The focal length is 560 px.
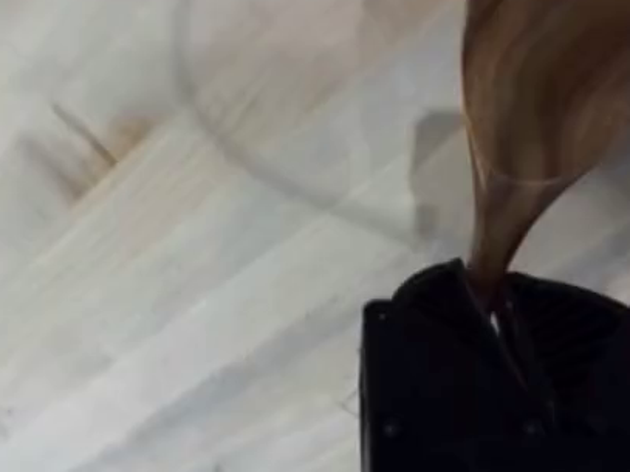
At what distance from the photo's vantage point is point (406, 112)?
0.286 metres

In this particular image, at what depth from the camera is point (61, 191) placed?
13.63 inches

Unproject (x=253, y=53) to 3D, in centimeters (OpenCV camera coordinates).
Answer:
(-3.1, -9.3, 28.9)

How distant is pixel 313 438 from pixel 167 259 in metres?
0.158

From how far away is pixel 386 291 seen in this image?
0.330 meters

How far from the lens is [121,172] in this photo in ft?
1.093

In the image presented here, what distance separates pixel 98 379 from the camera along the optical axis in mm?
403

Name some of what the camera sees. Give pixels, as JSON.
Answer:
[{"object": "oval bowl", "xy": [575, 61]}]

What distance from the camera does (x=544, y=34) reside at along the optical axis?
0.551ft

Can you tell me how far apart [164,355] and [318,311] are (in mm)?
113

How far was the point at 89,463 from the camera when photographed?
1.443 feet

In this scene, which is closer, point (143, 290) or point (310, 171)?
point (310, 171)

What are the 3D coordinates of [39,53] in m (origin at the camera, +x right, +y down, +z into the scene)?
(-0.147, -0.098, 0.313)

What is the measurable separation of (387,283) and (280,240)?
67mm

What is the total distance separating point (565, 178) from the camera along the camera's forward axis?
0.178 meters

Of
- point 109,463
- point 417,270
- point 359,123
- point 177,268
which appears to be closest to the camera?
point 359,123

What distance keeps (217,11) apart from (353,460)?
0.972ft

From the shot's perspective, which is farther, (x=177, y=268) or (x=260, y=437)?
(x=260, y=437)
